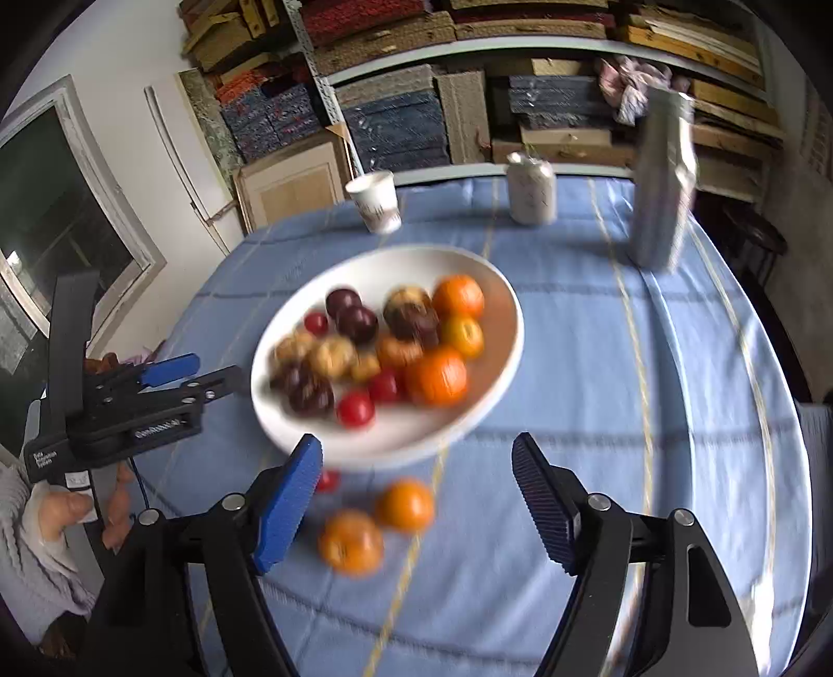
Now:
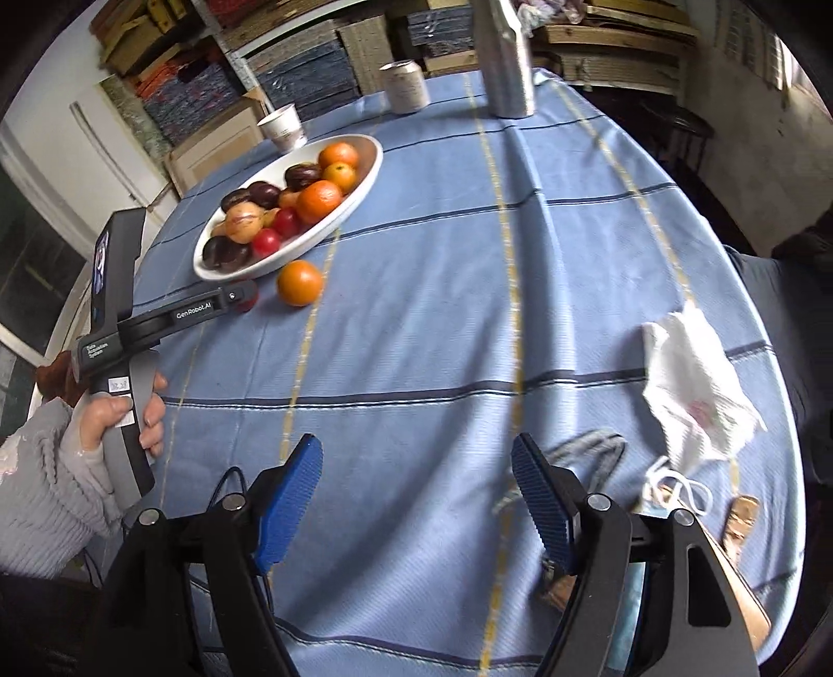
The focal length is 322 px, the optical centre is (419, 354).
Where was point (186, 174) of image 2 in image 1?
[253, 196]
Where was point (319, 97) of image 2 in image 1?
[406, 148]
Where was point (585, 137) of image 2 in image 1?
[727, 327]
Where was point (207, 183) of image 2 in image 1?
[275, 232]
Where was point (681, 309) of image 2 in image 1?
[759, 576]
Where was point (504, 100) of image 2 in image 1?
[649, 249]
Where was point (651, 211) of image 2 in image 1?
[773, 458]
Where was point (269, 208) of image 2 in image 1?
[360, 345]
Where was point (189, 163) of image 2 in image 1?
[258, 185]
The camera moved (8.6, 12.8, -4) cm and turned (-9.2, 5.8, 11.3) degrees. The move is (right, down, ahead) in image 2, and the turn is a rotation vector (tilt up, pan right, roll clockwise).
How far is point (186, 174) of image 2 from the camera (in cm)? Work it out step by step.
In image 1: (253, 196)
Lens distortion: too large to triangulate
Depth by eye ≈ 107.9 cm
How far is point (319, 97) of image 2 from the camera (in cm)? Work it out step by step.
In image 1: (406, 148)
Lens distortion: too large to triangulate
Depth by eye ≈ 99.3 cm
